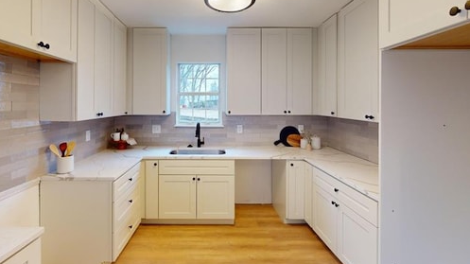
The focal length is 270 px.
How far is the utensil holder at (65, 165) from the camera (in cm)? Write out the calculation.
Edges: (65, 156), (65, 174)
Actual size ~ 14.8 cm
Apparent size = 174 - 156 = 18 px
Distance = focal length * actual size / apparent size = 270 * 14.8 / 18 = 222.0 cm
